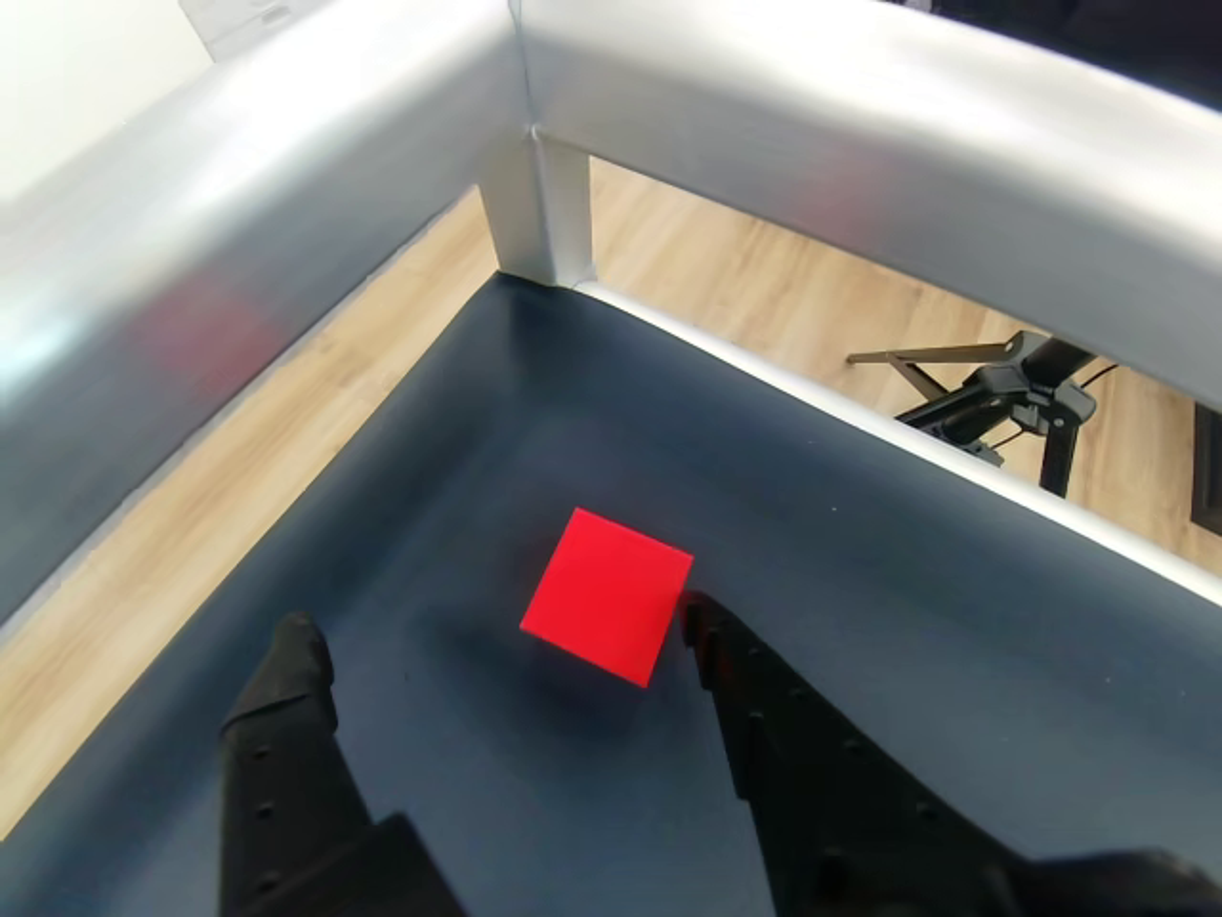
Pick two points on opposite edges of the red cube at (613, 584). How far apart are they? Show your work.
Real span ≈ 3.2 cm
Edges: (582, 658), (636, 531)
Span in the image = sqrt((636 - 582)^2 + (658 - 531)^2) = 138 px
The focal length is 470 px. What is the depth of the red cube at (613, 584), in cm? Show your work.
Distance from the camera = focal length * real span / span in the image = 470 * 3.2 / 138 = 10.9 cm
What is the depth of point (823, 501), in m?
0.140
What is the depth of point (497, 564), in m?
0.134
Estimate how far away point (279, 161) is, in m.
0.076
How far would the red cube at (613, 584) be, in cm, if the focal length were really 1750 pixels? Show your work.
Distance from the camera = focal length * real span / span in the image = 1750 * 3.2 / 138 = 40.6 cm
